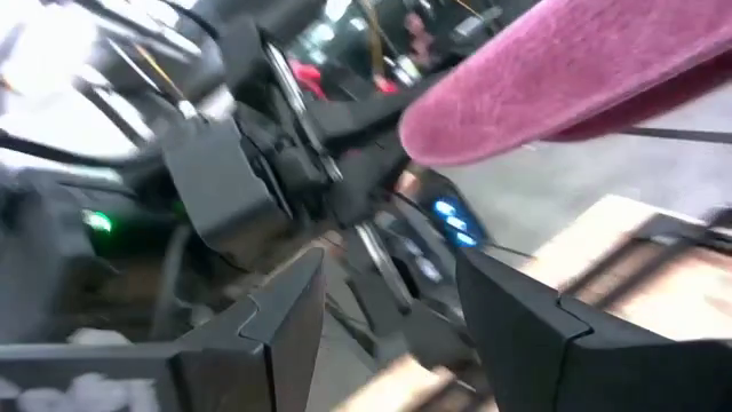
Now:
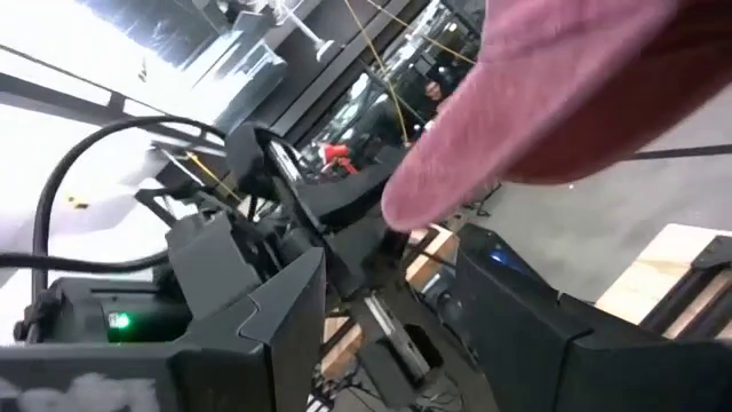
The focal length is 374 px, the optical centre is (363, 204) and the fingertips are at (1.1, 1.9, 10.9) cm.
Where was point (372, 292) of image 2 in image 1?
[364, 220]
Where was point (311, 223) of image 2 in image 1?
[310, 143]
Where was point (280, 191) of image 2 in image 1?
[279, 103]
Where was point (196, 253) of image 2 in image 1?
[199, 160]
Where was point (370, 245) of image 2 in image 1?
[373, 177]
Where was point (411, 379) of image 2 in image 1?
[399, 307]
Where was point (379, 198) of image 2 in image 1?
[392, 129]
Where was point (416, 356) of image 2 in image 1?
[402, 287]
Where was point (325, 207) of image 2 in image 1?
[332, 129]
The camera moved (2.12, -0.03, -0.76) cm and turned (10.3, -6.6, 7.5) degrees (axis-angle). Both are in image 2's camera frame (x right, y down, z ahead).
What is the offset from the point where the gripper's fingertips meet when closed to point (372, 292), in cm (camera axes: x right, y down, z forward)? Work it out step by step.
Match in image 1: (364, 220)
Lens distortion: small
Without the rotation = (364, 220) rotated by (-10.3, 6.6, -7.5) degrees = (414, 286)
Shift in x = 414 - 372 = 42 px
Pixels from centre = 414 - 363 = 51 px
Depth = (focal length * move right - pixels from centre * move ahead) / shift = (374 * 2.12 - 51 * (-0.76)) / 42 = (792.88 - (-38.76)) / 42 = 831.64 / 42 = 19.8 cm
Right of the camera = (x - centre x) * depth / focal length = (372 - 363) * 19.8 / 374 = 0.5 cm
Down from the camera = (y - centre y) * depth / focal length = (292 - 204) * 19.8 / 374 = 4.7 cm
Offset = (right, down, depth) - fingertips = (0.5, 4.7, 19.8) - (1.1, 1.9, 10.9) = (-0.6, 2.8, 8.9) cm
Between the fingers? no
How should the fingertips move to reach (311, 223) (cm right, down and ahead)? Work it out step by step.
Match in image 1: (310, 143)
Lens distortion: small
Without the rotation = (310, 143) rotated by (-10.3, 6.6, -7.5) degrees = (351, 215)
Shift in x = 351 - 311 = 40 px
Pixels from centre = 351 - 363 = -12 px
Depth = (focal length * move right - pixels from centre * move ahead) / shift = (374 * 2.12 - (-12) * (-0.76)) / 40 = (792.88 - 9.12) / 40 = 783.76 / 40 = 19.6 cm
Right of the camera = (x - centre x) * depth / focal length = (311 - 363) * 19.6 / 374 = -2.7 cm
Down from the camera = (y - centre y) * depth / focal length = (223 - 204) * 19.6 / 374 = 1.0 cm
Offset = (right, down, depth) - fingertips = (-2.7, 1.0, 19.6) - (1.1, 1.9, 10.9) = (-3.8, -0.9, 8.7) cm
Between the fingers? no
